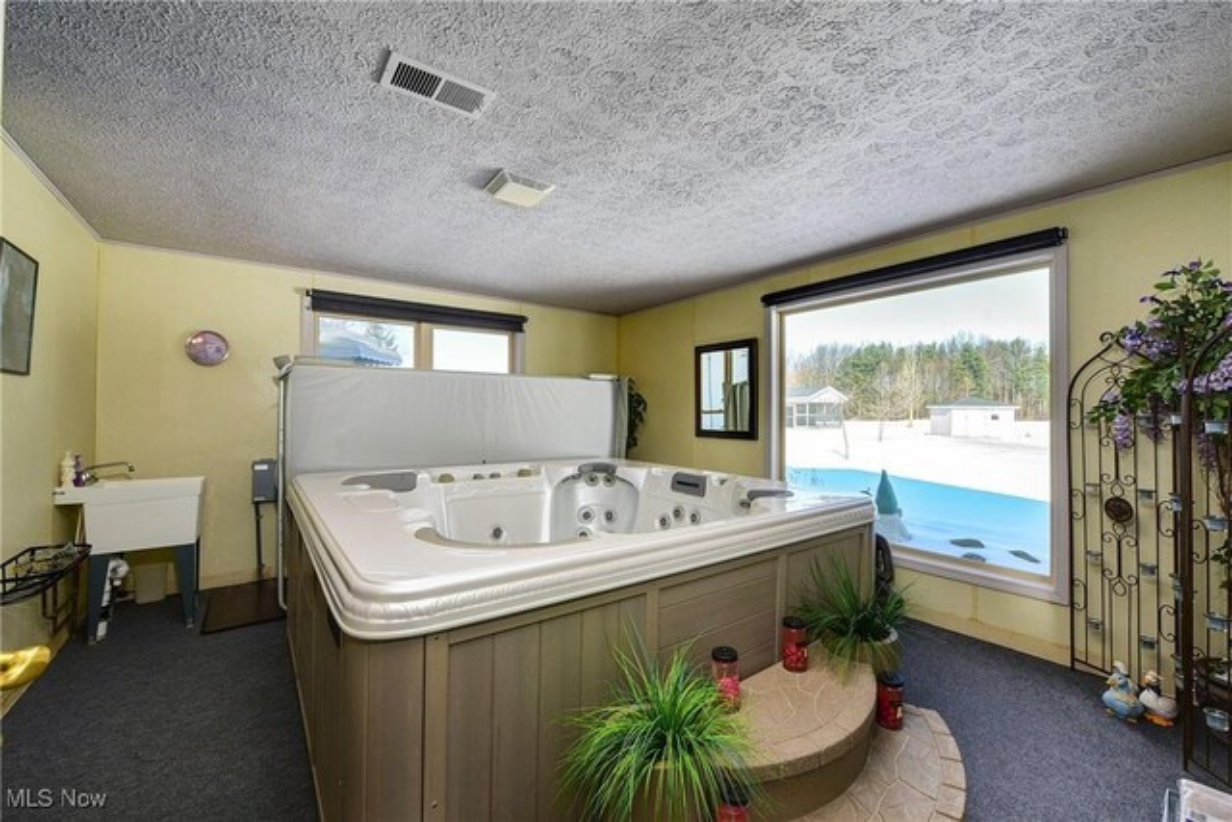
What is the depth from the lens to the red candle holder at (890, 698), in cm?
171.7
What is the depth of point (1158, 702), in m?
1.885
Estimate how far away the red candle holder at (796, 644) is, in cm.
174.6
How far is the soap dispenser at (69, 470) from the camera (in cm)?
242.2
